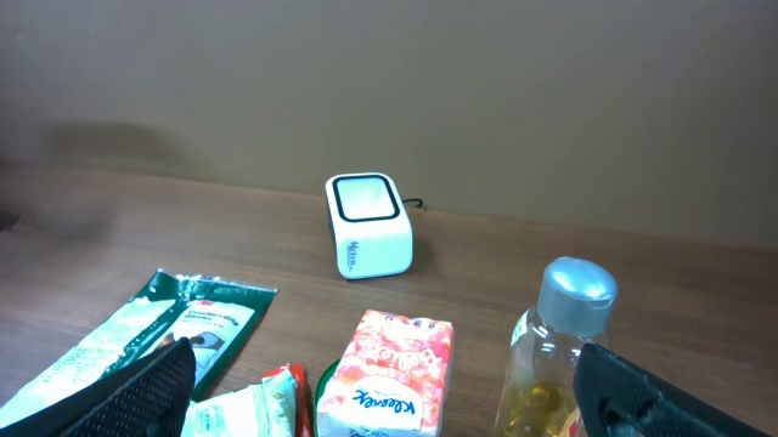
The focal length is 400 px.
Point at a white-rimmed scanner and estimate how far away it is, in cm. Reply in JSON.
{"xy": [368, 217], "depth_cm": 45.6}
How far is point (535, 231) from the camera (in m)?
0.579
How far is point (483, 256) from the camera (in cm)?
51.0
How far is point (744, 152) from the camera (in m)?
0.502
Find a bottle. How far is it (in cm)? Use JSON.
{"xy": [563, 323], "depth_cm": 17.6}
